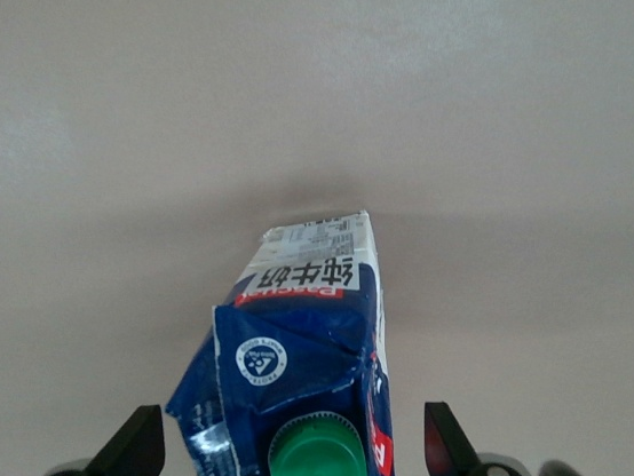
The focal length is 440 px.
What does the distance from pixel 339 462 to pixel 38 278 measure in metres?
0.316

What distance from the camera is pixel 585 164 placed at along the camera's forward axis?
0.297 metres

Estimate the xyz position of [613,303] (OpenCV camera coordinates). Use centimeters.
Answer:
(22.0, 4.9, 32.0)

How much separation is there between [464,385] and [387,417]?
187 millimetres

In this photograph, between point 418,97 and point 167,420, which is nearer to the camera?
point 418,97

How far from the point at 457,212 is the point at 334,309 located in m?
0.180

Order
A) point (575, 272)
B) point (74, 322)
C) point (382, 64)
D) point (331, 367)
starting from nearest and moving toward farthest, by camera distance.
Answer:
point (331, 367) < point (382, 64) < point (575, 272) < point (74, 322)

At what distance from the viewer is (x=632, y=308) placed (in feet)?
1.051

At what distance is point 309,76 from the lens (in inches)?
11.67

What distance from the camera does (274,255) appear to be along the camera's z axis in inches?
10.38

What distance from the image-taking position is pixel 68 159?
0.324 meters

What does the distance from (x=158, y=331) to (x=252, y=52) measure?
0.734 ft

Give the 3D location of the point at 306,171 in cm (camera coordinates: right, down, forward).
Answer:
(-0.8, -4.7, 31.3)

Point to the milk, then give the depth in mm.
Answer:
(299, 351), 152 mm

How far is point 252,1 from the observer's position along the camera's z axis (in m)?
0.287

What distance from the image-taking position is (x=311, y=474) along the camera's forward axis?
5.36 inches

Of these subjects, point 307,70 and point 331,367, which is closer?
point 331,367

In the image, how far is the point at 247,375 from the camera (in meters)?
0.146
